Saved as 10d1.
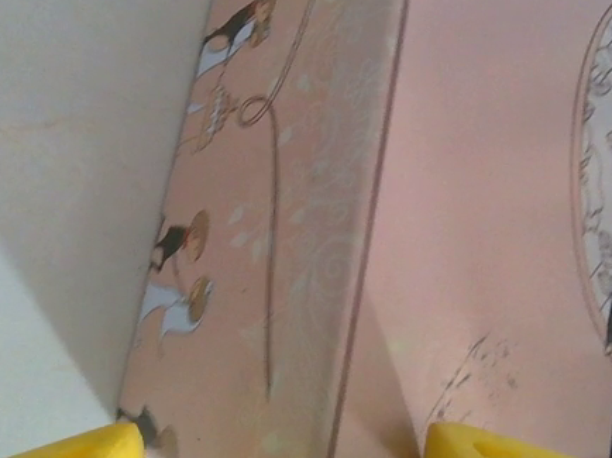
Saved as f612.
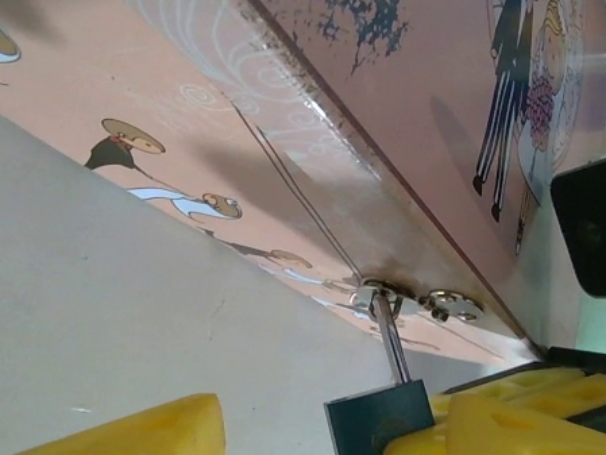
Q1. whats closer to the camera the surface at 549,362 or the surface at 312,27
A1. the surface at 312,27

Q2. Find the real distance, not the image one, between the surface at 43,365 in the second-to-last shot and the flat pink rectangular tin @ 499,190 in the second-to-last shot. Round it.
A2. 12 centimetres

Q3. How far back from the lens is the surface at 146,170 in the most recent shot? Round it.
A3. 13 centimetres

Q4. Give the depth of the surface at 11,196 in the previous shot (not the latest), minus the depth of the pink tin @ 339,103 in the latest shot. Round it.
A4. 5 centimetres

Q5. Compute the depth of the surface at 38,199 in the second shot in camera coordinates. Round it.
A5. 13 centimetres

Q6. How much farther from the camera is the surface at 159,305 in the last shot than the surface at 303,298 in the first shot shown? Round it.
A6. 6 centimetres

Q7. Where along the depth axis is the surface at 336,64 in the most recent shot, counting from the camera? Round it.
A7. 8 centimetres

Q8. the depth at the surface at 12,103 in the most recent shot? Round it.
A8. 11 centimetres

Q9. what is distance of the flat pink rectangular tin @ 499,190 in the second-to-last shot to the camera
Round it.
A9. 11 centimetres

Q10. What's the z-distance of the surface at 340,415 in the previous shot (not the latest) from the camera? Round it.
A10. 8 centimetres

